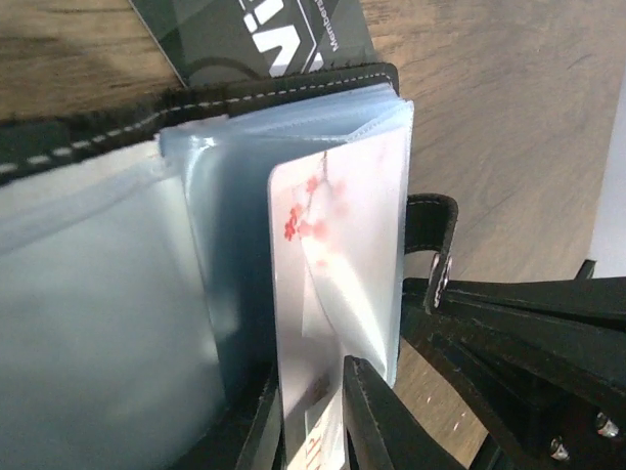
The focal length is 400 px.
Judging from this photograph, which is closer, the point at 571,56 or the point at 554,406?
the point at 554,406

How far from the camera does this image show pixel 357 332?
0.105 meters

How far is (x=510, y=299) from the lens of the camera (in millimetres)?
119

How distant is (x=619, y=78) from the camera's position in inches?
16.03

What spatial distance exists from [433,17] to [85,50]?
0.356ft

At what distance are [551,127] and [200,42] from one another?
0.849 ft

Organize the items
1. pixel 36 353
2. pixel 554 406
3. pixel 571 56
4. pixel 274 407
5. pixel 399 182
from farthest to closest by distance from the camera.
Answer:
1. pixel 571 56
2. pixel 554 406
3. pixel 399 182
4. pixel 274 407
5. pixel 36 353

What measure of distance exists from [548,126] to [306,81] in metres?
0.225

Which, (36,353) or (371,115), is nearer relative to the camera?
(36,353)

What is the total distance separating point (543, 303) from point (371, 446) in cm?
8.1

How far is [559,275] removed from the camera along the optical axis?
0.390 meters

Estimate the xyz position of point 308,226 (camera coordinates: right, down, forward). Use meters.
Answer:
(-0.001, -0.002, 0.076)

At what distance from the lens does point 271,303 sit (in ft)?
0.264

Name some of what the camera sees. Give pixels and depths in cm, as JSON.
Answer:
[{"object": "white card", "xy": [332, 255], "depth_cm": 8.8}]

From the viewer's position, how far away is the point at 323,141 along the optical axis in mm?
80

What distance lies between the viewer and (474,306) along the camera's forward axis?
119 mm

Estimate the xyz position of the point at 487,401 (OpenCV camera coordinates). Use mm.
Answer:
(56, 54, 128)

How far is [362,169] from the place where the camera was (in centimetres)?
9.0
